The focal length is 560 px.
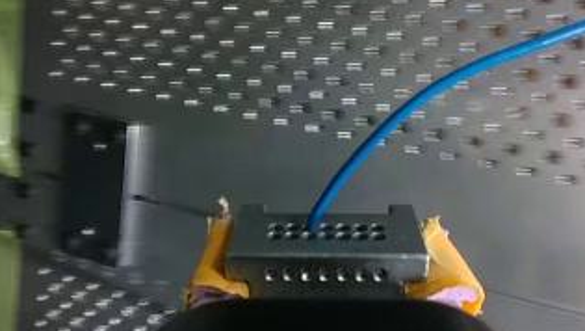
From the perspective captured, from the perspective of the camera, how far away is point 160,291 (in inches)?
14.87

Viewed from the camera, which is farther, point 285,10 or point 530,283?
point 285,10

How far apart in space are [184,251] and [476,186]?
0.188m

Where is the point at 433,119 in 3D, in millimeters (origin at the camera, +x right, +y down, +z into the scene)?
(78, -25, 306)

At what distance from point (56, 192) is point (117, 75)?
94 mm

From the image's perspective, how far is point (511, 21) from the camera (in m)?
0.287

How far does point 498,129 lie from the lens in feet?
0.971

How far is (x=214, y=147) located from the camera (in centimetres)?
35.1

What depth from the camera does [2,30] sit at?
38.7 centimetres

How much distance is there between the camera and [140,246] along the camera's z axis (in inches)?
14.88

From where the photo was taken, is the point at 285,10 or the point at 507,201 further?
the point at 285,10

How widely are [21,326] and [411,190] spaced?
30.2 centimetres

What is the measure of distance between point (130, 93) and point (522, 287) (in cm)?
26.3

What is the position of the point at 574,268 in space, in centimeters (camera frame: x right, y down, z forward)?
(15.1, 5.5, 29.3)

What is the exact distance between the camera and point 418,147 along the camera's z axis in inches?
12.24

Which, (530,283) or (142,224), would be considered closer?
(530,283)

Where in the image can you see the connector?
[322, 248]

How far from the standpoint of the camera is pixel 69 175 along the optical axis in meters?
0.384
